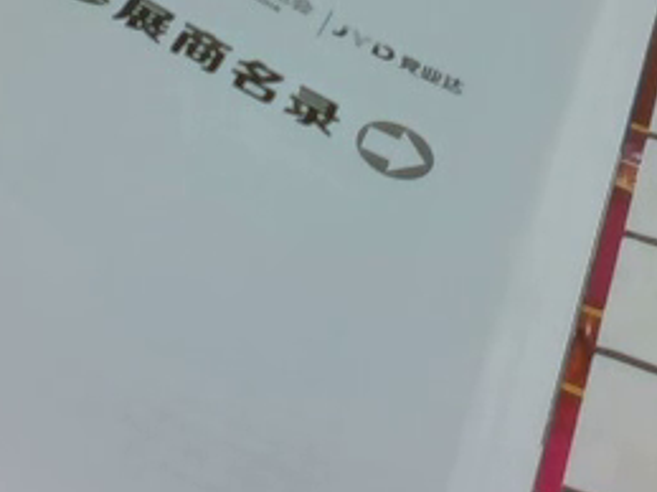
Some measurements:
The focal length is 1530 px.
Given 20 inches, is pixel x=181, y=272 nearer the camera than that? yep
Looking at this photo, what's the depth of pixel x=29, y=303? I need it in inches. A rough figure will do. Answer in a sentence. The distance between the camera and pixel x=29, y=303 comes out to 12 inches.
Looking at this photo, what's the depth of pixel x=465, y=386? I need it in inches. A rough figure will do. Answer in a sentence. The range from the camera to pixel x=465, y=386 is 12 inches.
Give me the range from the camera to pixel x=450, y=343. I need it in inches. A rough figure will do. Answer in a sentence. Relative to the camera, pixel x=450, y=343 sits at a depth of 13 inches.
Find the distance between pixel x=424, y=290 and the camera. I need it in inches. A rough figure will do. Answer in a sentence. The estimated depth of pixel x=424, y=290 from the camera is 13 inches.
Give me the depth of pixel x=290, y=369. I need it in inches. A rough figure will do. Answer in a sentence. Pixel x=290, y=369 appears at a camera distance of 12 inches.
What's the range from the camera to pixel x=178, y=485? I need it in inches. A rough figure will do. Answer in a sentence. The camera depth at pixel x=178, y=485 is 11 inches.
